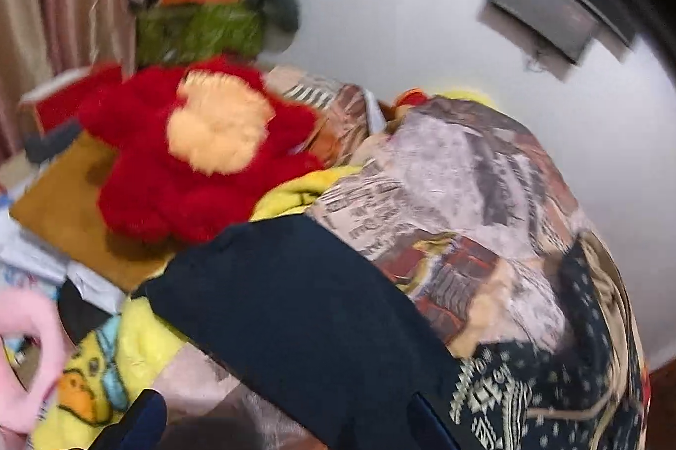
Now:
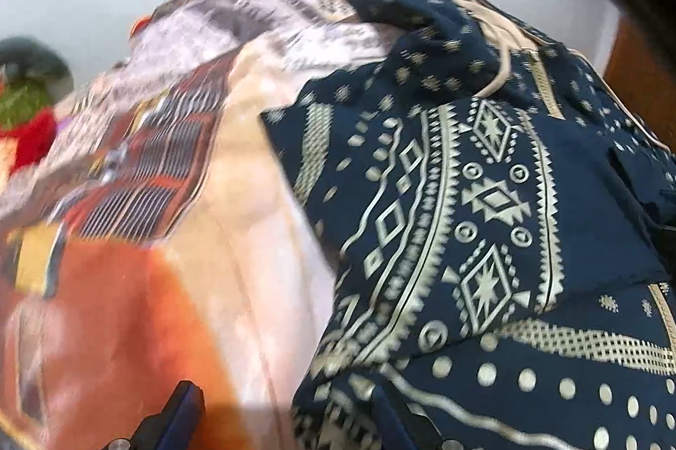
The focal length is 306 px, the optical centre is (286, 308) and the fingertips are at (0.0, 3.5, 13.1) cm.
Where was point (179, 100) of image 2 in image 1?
[448, 277]
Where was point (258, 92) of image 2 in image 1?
[486, 320]
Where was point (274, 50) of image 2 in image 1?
[513, 290]
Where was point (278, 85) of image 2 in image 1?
[498, 321]
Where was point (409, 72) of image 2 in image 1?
[556, 379]
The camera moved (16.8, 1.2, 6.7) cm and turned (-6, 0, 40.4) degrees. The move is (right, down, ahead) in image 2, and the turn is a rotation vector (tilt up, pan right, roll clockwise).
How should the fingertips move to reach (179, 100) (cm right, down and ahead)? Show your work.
Match in image 1: (448, 277)
Lens distortion: too large to triangulate
Estimated depth: about 18.0 cm
Right of the camera: about -8.1 cm
Down from the camera: about -15.7 cm
From the fingertips = (right, down, depth) - fingertips = (-8.1, -15.7, 18.0) - (0.0, 3.5, 13.1) = (-8.1, -19.2, 4.9) cm
Would closing now pinch that exact spot? no
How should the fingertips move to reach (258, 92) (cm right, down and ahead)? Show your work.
Match in image 1: (486, 320)
Lens distortion: too large to triangulate
Estimated depth: about 17.7 cm
Right of the camera: about -2.0 cm
Down from the camera: about -15.4 cm
From the fingertips = (right, down, depth) - fingertips = (-2.0, -15.4, 17.7) - (0.0, 3.5, 13.1) = (-2.0, -18.9, 4.6) cm
Would closing now pinch that exact spot? no
